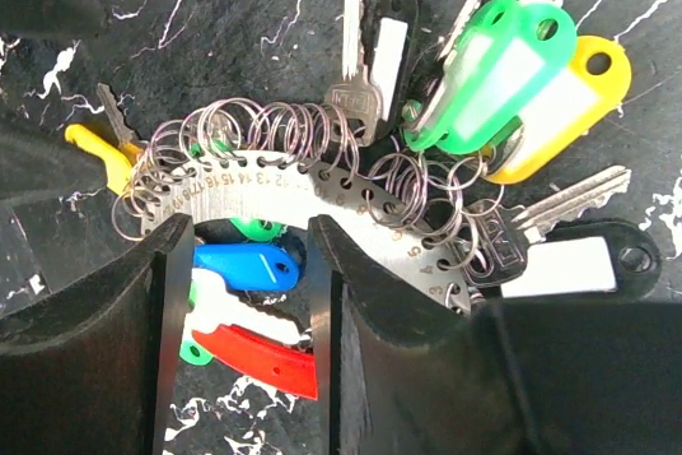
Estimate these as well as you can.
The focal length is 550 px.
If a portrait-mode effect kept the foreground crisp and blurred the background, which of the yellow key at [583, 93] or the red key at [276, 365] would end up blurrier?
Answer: The red key
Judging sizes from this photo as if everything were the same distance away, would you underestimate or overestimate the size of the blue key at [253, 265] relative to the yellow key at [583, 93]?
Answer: Underestimate
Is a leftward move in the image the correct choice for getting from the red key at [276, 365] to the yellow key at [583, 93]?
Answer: No
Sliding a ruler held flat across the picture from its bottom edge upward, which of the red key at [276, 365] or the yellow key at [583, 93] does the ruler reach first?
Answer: The red key
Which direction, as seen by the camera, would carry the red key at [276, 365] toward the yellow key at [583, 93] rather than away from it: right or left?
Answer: Right
